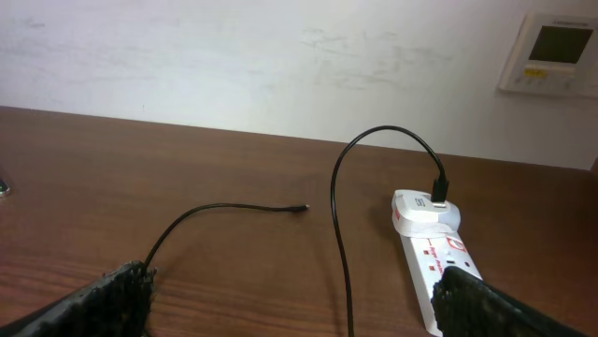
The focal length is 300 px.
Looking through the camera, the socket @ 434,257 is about 12 in away.
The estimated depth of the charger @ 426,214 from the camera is 13 in.
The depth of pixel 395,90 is 22 in.
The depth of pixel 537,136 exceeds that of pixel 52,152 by 3 in.
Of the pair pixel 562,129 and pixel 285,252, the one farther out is pixel 562,129.
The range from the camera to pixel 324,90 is 23 in.
